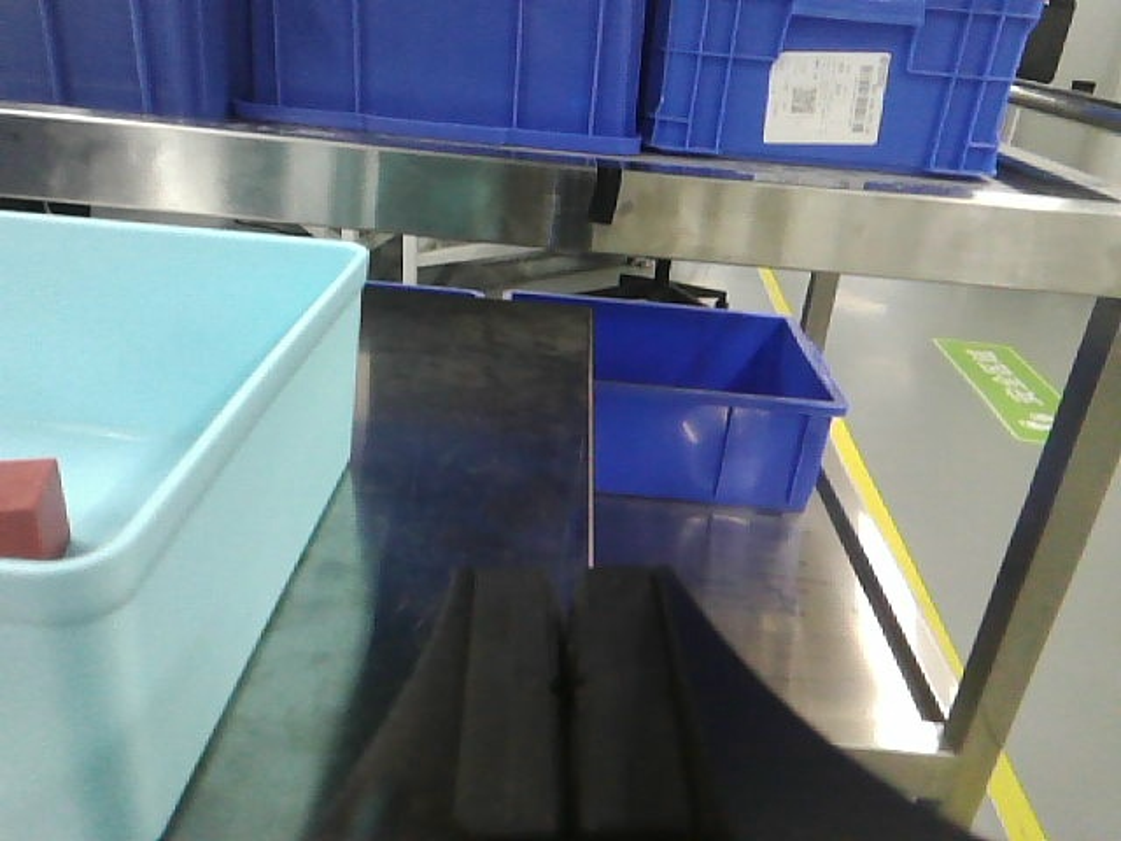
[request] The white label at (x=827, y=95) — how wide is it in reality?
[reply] approximately 9.3 cm
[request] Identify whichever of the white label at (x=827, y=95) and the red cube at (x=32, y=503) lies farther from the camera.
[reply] the white label
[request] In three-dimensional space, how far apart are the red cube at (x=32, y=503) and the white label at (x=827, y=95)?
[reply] approximately 65.0 cm
